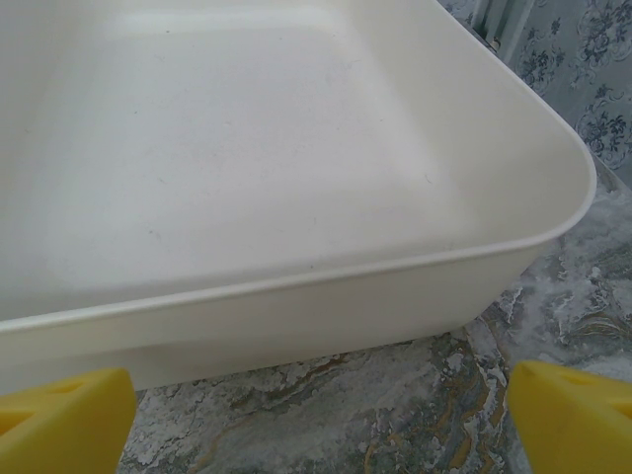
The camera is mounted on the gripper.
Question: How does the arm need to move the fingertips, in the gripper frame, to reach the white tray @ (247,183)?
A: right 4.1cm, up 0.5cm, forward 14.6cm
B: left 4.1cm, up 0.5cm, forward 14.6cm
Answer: B

